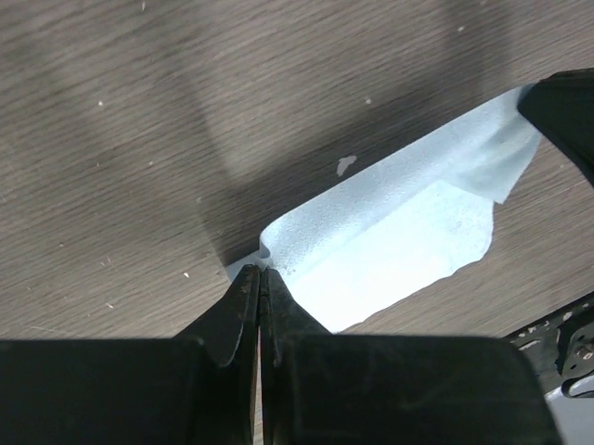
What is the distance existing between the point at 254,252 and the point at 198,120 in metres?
0.065

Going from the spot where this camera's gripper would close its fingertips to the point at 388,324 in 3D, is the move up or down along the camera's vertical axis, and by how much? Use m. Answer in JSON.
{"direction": "down", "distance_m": 0.042}

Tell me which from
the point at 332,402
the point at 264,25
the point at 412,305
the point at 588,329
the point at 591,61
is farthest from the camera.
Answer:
the point at 588,329

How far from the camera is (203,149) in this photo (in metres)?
0.146

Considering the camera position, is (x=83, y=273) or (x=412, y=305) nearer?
(x=83, y=273)

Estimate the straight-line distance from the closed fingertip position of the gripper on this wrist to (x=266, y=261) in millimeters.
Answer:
5

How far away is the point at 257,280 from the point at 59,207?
0.252 ft

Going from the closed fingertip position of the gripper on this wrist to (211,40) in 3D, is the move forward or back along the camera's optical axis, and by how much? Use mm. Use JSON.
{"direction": "back", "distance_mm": 20}

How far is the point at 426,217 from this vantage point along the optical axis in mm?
204

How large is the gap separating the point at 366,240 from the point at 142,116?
0.116 meters

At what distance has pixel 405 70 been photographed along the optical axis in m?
0.161

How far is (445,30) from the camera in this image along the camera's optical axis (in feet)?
0.521

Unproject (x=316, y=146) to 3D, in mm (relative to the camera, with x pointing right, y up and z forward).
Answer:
(8, 31, 163)

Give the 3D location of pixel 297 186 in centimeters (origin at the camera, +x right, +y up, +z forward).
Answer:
(0.0, 1.5, 16.9)

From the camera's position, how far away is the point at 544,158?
0.714 ft

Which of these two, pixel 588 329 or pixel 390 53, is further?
pixel 588 329

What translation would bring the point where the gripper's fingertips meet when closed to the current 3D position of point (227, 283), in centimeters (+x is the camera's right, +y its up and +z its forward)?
(-1.7, -0.9, 3.3)

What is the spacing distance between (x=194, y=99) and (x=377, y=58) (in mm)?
71

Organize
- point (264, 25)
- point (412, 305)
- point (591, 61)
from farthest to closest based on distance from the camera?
point (412, 305) → point (591, 61) → point (264, 25)

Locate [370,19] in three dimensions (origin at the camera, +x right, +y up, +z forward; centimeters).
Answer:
(2.6, 7.2, 14.5)

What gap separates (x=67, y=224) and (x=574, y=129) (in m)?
0.174

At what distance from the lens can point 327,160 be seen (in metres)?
0.168

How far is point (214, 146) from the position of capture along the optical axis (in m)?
0.147

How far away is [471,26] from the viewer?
0.162m

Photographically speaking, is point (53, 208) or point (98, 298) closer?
point (53, 208)

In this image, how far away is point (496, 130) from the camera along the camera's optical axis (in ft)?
0.508
